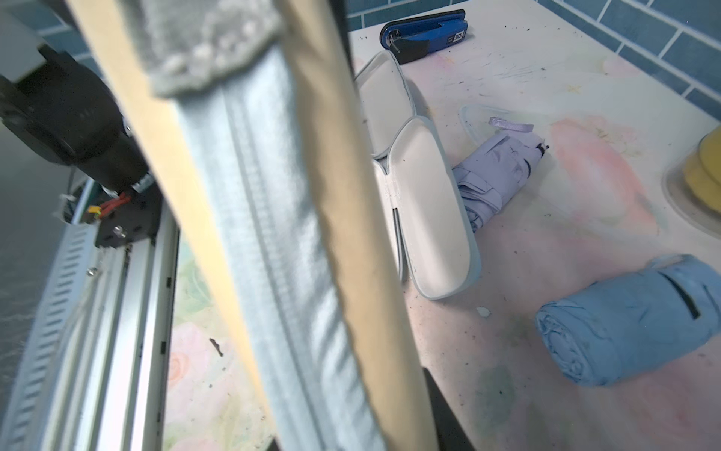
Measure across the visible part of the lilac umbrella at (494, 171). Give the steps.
Real size ≈ 6.3 cm
Edge pixels: (471, 154), (518, 190)
Apparent size = sqrt((518 - 471)^2 + (190 - 154)^2) = 59 px
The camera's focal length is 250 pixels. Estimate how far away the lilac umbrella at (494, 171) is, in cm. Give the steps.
Distance = focal length * real size / apparent size = 250 * 6.3 / 59 = 26.7 cm
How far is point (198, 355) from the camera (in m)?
0.246
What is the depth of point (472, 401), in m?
0.210
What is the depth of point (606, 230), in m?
0.274
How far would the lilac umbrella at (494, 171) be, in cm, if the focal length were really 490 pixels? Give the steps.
Distance = focal length * real size / apparent size = 490 * 6.3 / 59 = 52.3 cm
